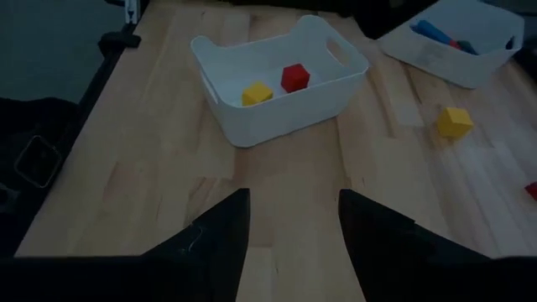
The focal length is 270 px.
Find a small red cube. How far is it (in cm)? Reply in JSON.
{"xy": [295, 76], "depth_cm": 38.4}
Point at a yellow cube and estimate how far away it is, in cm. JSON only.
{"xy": [454, 122], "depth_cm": 37.1}
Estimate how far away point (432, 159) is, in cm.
36.6
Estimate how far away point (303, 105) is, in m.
0.32
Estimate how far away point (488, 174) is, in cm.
36.1
